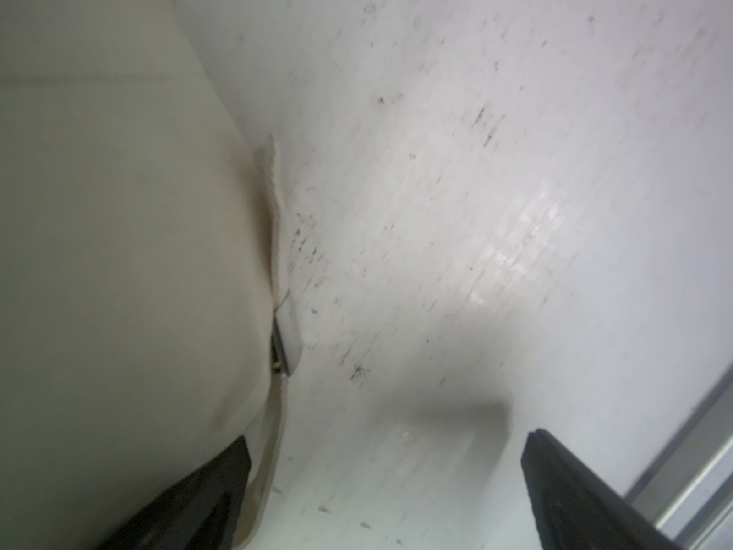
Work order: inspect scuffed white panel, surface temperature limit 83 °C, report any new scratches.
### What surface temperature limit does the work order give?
83 °C

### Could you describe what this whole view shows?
A large cream-colored object with a thin, raised edge fills the left side, next to a white surface covered in scuffs and dark marks. Two dark gripper fingertips poke in at the bottom, and a silvery metal strip crosses the lower right corner. A small grayish piece is attached along the cream edge.

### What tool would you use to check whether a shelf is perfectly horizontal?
A spirit level

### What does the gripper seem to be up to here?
It seems to be approaching the cream-colored object, though the exact task isn't clear.

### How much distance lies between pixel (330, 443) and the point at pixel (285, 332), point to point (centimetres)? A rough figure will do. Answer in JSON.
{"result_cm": 4}

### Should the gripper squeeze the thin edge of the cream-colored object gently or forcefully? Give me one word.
Gently

